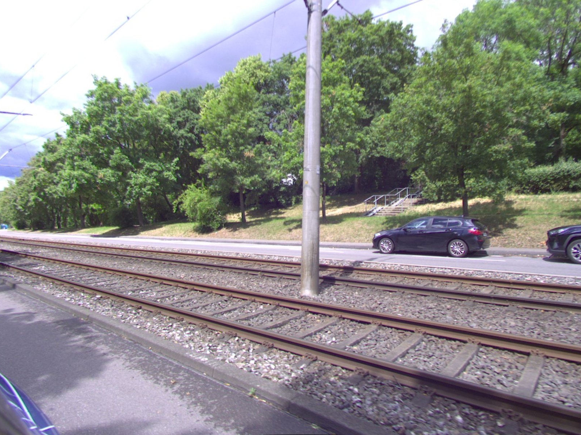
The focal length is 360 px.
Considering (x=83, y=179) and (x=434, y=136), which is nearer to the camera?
(x=434, y=136)

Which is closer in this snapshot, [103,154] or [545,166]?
[545,166]

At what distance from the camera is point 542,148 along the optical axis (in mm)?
23584

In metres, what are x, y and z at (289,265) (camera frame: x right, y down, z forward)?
(-0.01, 1.43, 10.97)

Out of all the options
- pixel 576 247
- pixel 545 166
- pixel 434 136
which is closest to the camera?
pixel 576 247

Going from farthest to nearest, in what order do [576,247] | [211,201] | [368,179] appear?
[368,179]
[211,201]
[576,247]

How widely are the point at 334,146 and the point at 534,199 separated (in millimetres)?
11728

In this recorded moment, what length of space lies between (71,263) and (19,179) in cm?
5900

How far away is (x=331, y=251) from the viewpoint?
51.7 feet

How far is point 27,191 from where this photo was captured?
164 feet

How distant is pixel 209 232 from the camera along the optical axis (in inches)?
1114

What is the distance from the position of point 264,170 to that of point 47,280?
63.2ft

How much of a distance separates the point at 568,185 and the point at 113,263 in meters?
23.4

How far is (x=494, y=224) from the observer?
1623 centimetres

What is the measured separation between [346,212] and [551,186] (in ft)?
46.7

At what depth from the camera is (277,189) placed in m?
37.4

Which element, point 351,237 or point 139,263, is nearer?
point 139,263

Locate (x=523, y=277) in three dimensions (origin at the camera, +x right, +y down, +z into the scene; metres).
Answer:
(4.91, 1.22, 7.45)

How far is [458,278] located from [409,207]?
2026 centimetres

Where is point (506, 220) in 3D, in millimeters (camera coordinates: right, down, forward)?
(9891, 134, 16172)

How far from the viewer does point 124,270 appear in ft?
34.1

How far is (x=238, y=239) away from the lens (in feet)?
80.0

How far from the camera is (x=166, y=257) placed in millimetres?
15077
